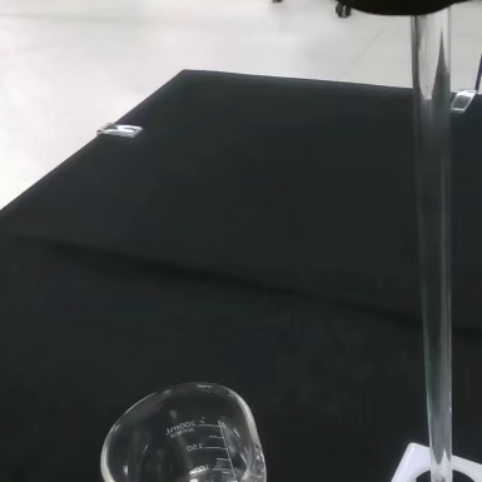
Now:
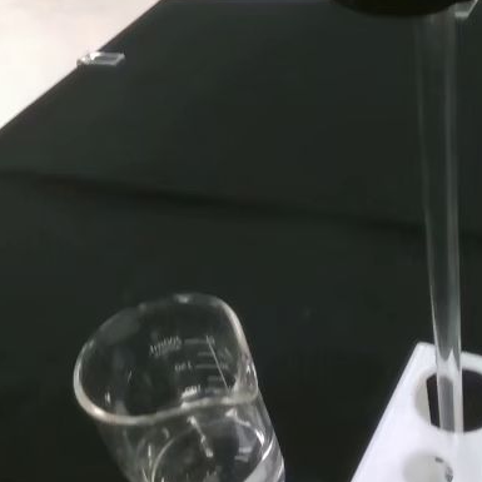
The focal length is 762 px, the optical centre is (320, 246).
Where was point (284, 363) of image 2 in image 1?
[284, 443]
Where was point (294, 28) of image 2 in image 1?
[303, 112]
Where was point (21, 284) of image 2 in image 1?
[39, 351]
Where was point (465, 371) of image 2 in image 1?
[454, 472]
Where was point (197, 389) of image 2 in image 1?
[205, 469]
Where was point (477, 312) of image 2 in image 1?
[464, 403]
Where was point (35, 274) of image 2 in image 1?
[52, 342]
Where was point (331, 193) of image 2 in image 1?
[332, 277]
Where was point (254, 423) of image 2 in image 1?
out of view
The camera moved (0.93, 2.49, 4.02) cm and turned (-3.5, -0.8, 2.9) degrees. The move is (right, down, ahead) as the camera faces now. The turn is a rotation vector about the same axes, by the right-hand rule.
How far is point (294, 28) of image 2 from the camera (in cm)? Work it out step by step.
Same point in image 1: (303, 112)
Lens distortion: small
With the camera's turn undone = (303, 112) rotated by (3.5, 0.8, -2.9) degrees = (305, 64)
Disparity in y = 64 - 28 = 36 px
Pixels from centre = 64 - 246 = -182 px
Depth = (focal length · move down - pixels from centre · move ahead) / disparity = (762 · 2.49 - (-182) · 4.02) / 36 = (1897.38 - (-731.64)) / 36 = 2629.02 / 36 = 73.0 cm
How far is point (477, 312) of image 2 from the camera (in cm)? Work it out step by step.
Same point in image 1: (464, 403)
Lens distortion: small
With the camera's turn undone = (464, 403) rotated by (3.5, 0.8, -2.9) degrees = (480, 348)
Disparity in y = 348 - 312 = 36 px
Pixels from centre = 348 - 246 = 102 px
Depth = (focal length · move down - pixels from centre · move ahead) / disparity = (762 · 2.49 - 102 · 4.02) / 36 = (1897.38 - 410.04) / 36 = 1487.34 / 36 = 41.3 cm
